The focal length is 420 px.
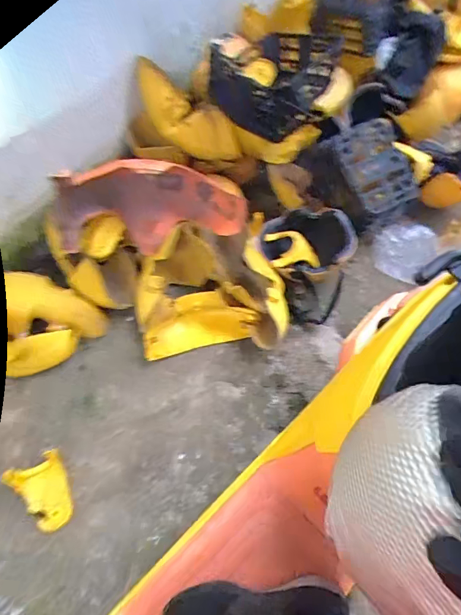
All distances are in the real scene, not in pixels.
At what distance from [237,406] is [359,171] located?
2.565 feet

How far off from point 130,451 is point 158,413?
11.5 centimetres

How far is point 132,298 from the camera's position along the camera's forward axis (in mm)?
1245

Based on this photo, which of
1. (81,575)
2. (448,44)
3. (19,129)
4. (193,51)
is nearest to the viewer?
(81,575)

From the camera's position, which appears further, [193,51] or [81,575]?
[193,51]

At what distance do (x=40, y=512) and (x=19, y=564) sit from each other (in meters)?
0.103

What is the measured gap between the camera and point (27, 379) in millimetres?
1080

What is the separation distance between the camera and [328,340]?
1203 millimetres

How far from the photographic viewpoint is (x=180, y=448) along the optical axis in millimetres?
1048

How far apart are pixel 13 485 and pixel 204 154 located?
100.0 cm

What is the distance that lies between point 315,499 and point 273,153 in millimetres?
990

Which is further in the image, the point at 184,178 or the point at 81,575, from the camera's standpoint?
the point at 184,178

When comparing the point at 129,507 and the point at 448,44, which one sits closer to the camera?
the point at 129,507

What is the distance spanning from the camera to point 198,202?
1.175m

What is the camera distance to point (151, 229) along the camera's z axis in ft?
3.665

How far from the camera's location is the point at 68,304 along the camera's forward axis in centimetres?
111.3

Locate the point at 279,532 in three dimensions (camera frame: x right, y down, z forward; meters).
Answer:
(0.082, 0.375, 0.697)

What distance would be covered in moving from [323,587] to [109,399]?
657 mm

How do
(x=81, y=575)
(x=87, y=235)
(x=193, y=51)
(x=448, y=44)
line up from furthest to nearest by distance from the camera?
(x=448, y=44), (x=193, y=51), (x=87, y=235), (x=81, y=575)

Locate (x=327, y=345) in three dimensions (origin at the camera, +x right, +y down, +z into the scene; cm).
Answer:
(27.7, 10.8, 119.7)

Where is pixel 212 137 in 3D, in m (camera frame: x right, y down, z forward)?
(-0.050, -0.487, 1.194)

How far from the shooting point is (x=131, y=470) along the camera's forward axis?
101.3 centimetres

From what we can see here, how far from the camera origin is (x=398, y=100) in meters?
1.491
